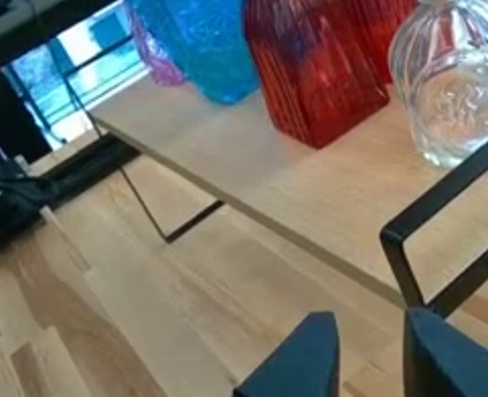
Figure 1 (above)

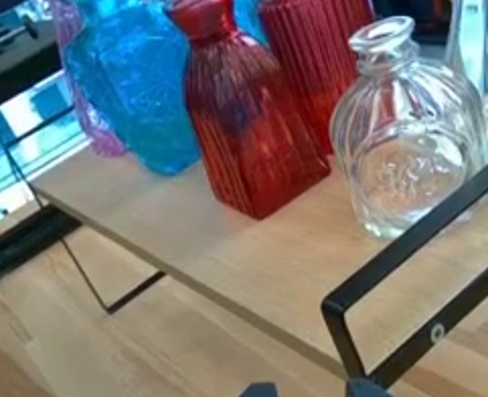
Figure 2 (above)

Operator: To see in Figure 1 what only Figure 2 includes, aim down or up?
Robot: up
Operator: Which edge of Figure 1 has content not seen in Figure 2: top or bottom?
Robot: bottom
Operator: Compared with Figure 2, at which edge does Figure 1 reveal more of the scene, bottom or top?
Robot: bottom
